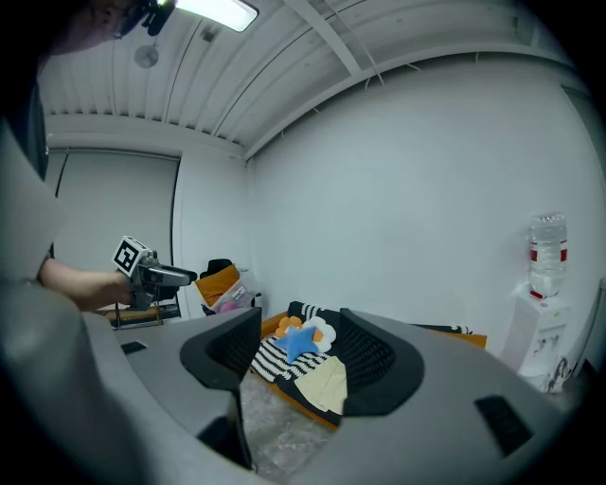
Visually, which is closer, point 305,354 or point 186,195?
point 305,354

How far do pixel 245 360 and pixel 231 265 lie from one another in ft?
6.169

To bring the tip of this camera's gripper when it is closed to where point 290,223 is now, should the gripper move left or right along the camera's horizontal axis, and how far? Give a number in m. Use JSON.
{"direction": "left", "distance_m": 0.134}

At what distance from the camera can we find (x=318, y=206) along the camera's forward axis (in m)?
1.361

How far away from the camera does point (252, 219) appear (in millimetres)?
2158

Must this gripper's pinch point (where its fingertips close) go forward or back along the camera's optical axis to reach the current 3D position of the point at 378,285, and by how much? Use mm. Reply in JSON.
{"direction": "forward", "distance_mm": 873}

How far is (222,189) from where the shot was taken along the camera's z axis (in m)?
1.873

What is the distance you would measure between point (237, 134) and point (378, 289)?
268.3 centimetres

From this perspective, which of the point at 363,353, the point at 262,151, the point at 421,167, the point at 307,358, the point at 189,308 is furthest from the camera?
the point at 262,151

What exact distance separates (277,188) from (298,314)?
4.932 ft

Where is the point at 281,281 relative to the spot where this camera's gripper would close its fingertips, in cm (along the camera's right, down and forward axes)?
(-24.8, 46.7, 159.4)

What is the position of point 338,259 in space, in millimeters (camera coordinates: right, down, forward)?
(310, 171, 1211)

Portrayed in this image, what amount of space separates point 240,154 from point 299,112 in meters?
1.247

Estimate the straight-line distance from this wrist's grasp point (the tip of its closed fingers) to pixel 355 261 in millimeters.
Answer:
1100

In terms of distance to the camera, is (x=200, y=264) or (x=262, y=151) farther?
(x=262, y=151)

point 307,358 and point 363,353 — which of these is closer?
point 363,353

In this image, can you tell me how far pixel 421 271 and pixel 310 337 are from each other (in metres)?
0.982

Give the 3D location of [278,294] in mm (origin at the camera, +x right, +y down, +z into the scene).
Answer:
(-300, 693, 1733)

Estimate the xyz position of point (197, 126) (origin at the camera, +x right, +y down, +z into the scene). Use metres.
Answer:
(-1.484, -1.595, 1.430)

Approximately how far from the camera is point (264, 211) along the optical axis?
1950 millimetres

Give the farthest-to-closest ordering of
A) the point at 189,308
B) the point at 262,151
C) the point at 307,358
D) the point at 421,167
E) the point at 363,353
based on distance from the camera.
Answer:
1. the point at 262,151
2. the point at 189,308
3. the point at 307,358
4. the point at 421,167
5. the point at 363,353

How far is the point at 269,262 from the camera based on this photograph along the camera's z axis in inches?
73.31

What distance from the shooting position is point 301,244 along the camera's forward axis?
1.495 m

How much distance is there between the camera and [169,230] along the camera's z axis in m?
1.391

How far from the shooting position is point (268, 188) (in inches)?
75.31

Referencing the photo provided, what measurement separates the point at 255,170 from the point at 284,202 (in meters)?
1.037

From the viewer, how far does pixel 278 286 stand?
1736 mm
